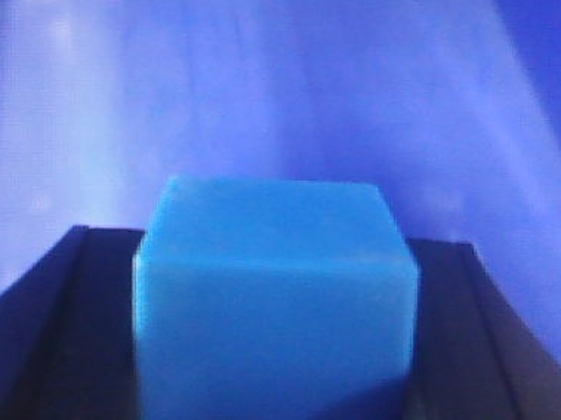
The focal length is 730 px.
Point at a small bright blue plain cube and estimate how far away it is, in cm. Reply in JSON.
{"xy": [277, 287], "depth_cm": 8.5}
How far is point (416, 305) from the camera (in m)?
0.091
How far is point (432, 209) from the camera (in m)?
0.342
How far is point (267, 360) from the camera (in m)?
0.086
